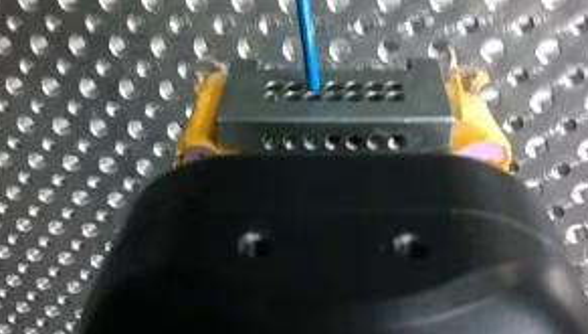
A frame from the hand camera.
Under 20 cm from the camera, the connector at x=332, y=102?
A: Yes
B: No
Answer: A
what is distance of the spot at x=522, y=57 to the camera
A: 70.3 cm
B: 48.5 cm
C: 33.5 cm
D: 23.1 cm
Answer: D
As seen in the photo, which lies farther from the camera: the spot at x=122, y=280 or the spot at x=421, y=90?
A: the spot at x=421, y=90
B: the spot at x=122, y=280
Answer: A
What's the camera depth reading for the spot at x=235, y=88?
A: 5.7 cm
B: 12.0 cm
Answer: B
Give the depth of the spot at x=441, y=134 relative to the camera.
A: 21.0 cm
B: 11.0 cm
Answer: B
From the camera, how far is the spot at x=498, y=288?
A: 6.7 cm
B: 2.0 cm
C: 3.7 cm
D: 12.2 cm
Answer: A
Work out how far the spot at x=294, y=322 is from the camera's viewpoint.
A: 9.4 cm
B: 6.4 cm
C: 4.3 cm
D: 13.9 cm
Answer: B
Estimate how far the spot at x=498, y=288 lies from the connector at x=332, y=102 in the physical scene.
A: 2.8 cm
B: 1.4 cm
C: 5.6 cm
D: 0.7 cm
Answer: C
